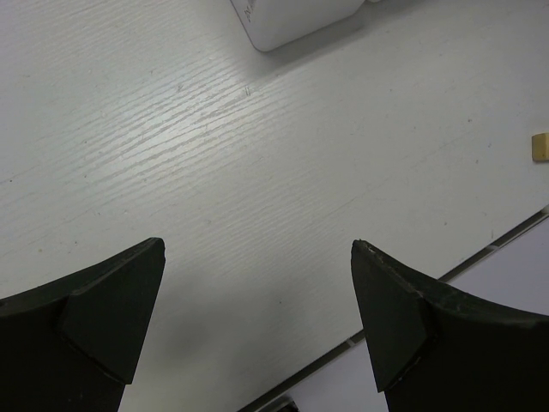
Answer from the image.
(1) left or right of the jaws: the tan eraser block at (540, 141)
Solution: right
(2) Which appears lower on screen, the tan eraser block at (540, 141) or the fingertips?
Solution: the fingertips
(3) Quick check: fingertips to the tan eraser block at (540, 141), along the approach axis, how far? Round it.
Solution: approximately 15cm
